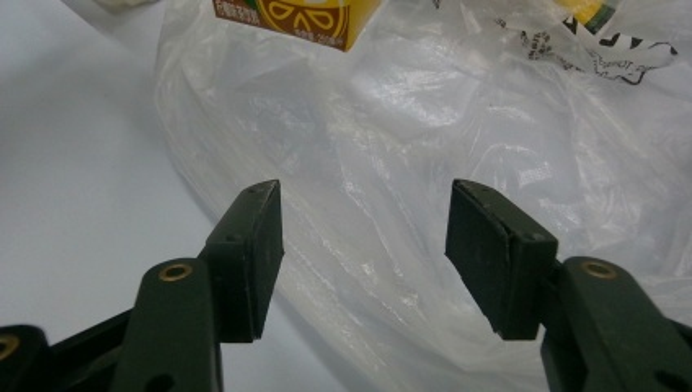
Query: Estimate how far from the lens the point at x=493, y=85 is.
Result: 187 mm
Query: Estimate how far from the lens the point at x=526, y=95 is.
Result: 179 mm
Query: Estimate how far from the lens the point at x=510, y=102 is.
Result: 180 mm
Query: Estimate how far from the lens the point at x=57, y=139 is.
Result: 245 mm
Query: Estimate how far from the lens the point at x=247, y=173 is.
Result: 199 mm
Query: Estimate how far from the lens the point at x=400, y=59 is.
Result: 212 mm
